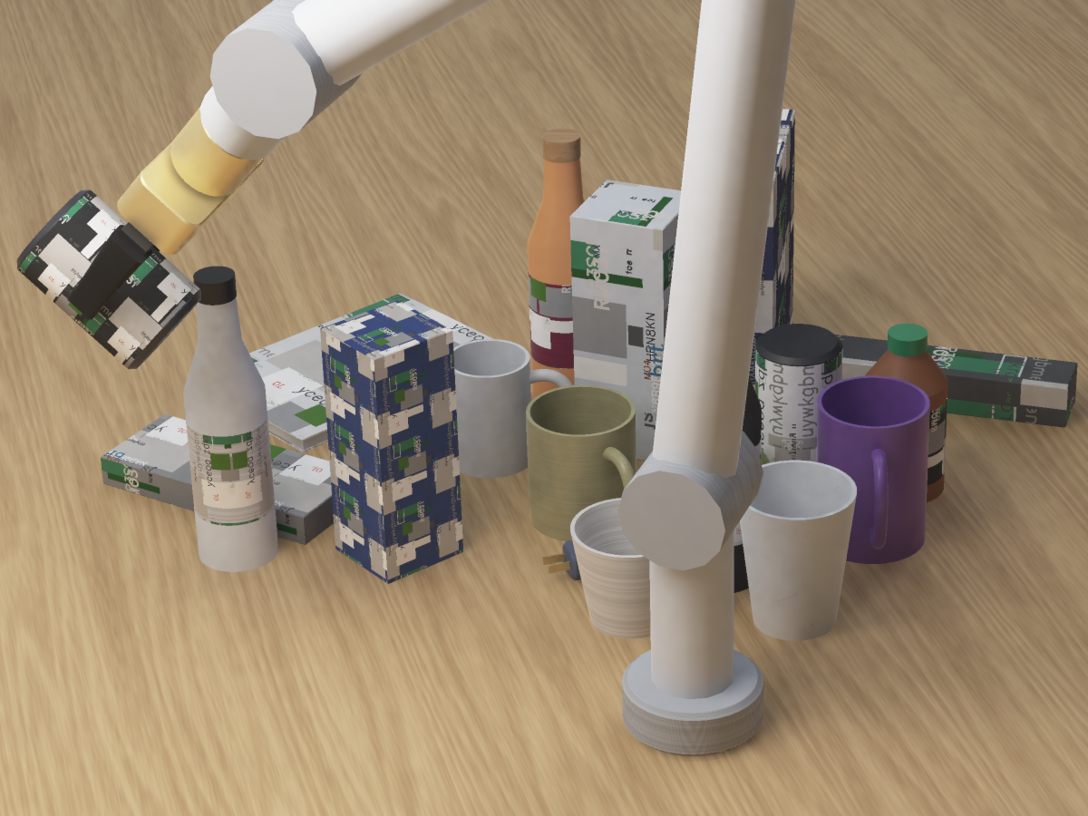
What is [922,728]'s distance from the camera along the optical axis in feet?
6.70

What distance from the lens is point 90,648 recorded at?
2.16 m

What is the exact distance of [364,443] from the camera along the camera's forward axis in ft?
7.18

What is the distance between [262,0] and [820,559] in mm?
1432

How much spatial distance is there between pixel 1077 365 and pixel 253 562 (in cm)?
72.2

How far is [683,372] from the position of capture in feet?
6.25

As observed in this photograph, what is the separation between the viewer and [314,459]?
2.35 metres

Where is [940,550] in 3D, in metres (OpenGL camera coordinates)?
(0.295, -0.106, -2.248)

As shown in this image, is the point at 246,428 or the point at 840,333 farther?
the point at 840,333

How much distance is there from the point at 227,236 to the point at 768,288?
0.62 metres

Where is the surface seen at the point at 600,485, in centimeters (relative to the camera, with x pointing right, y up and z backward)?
(4.2, -5.8, -225.3)

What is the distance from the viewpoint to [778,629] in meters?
2.14

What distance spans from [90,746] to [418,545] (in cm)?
30.9

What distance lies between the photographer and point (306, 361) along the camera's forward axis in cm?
252.6

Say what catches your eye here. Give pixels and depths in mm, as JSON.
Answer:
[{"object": "cup", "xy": [798, 548], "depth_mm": 2096}]

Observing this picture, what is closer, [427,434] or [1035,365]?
[427,434]

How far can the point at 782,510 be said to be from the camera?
85.32 inches

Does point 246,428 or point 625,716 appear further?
point 246,428
